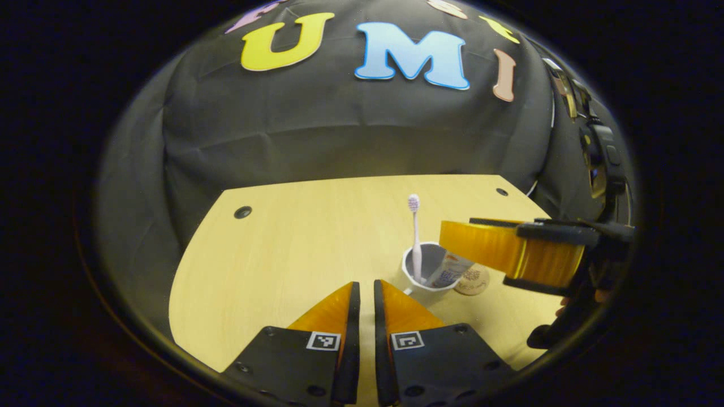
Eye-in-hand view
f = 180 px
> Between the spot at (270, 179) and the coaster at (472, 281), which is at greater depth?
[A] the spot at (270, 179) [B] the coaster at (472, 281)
A
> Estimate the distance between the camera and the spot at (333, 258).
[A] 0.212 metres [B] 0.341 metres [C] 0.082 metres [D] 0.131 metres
B
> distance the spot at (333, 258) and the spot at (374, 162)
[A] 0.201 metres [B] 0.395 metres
B
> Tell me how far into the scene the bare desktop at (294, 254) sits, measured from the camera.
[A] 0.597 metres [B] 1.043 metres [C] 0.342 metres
C
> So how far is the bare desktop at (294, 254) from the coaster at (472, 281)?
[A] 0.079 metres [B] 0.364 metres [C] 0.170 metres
B
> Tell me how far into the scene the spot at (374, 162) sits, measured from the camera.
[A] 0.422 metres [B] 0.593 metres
B
